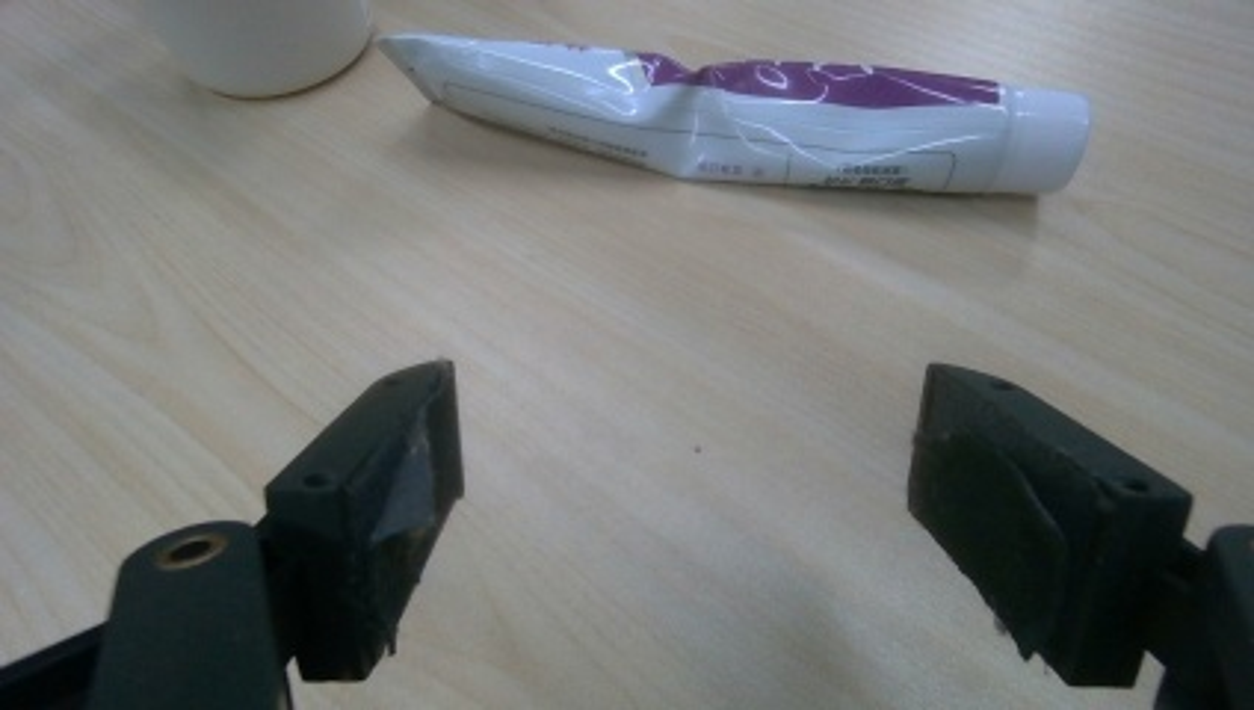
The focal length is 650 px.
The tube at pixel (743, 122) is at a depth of 7.3 inches.
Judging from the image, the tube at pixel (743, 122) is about 7.5 inches long.
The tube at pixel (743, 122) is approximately 1.3 inches in width.
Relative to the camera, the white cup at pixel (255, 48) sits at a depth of 8.1 inches.
